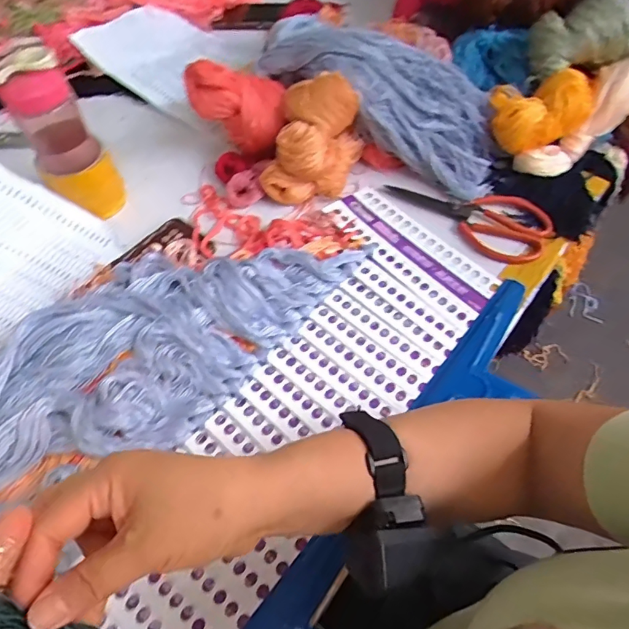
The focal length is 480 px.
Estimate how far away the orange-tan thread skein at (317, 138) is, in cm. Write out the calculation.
Edge pixels: (337, 71), (297, 205)
Real size ≈ 17.3 cm
Size in pixels = √((337 - 297)² + (205 - 71)²) = 140 px
Depth = focal length · real size / size in pixels = 480 · 17.3 / 140 = 59.3 cm
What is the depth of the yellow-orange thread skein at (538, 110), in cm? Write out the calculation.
Edge pixels: (490, 125), (596, 97)
Real size ≈ 14.1 cm
Size in pixels = √((596 - 490)² + (125 - 97)²) = 110 px
Depth = focal length · real size / size in pixels = 480 · 14.1 / 110 = 61.5 cm
